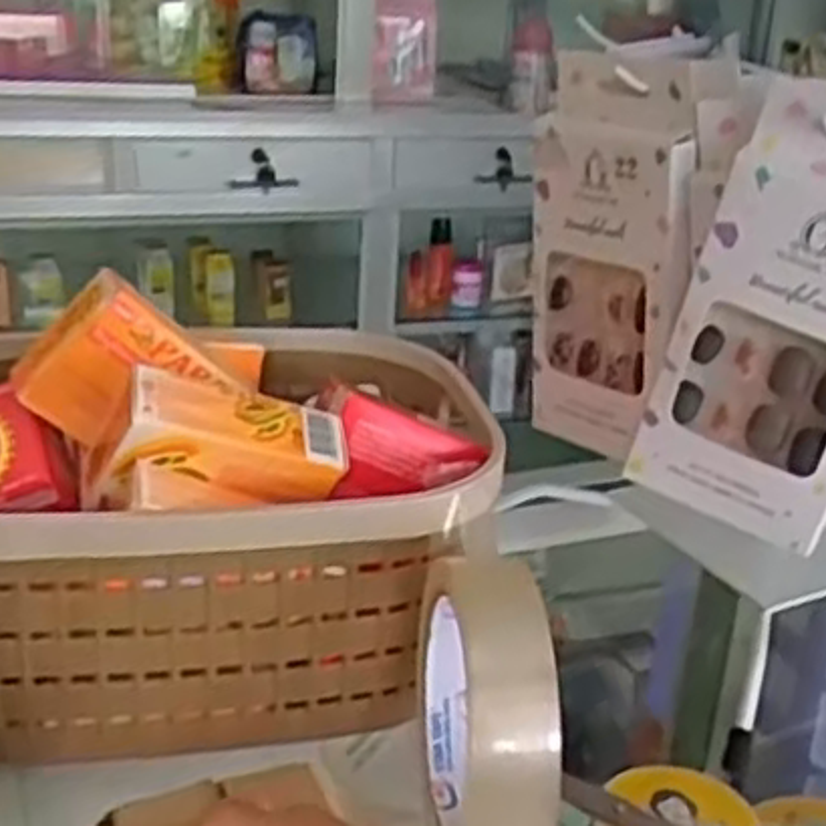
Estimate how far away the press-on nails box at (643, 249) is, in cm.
45.3
